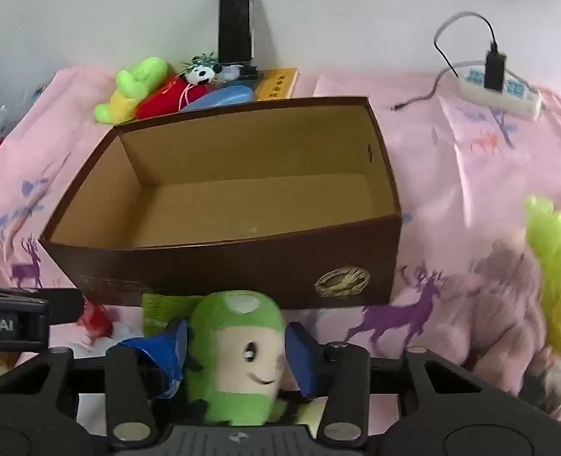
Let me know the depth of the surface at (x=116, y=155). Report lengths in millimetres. ~422 mm
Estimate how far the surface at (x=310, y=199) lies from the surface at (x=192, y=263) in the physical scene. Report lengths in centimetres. ~20.6 cm
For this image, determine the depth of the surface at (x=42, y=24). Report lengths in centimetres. ~66.9 cm
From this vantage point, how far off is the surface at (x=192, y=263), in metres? ~0.266 m
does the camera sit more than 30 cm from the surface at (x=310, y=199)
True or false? true
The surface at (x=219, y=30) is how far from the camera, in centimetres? ~61.9 cm
